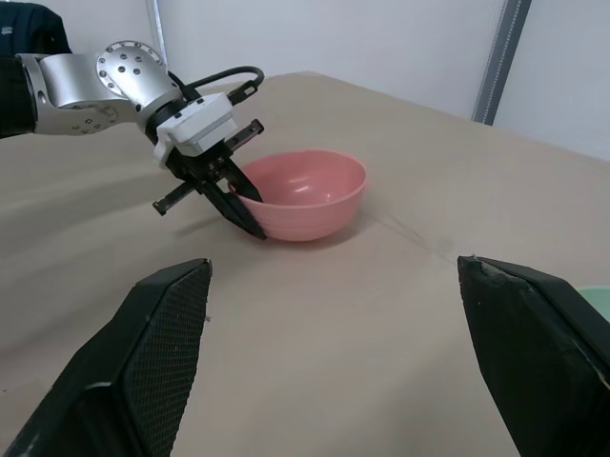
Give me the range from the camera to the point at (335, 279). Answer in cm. ~31.4 centimeters
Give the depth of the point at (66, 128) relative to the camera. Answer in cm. ~31.2 centimeters
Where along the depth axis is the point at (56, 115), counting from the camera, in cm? ~29.9 centimeters
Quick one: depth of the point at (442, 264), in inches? ~13.2 inches
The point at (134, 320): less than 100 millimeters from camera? Yes
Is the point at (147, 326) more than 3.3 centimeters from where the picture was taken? Yes
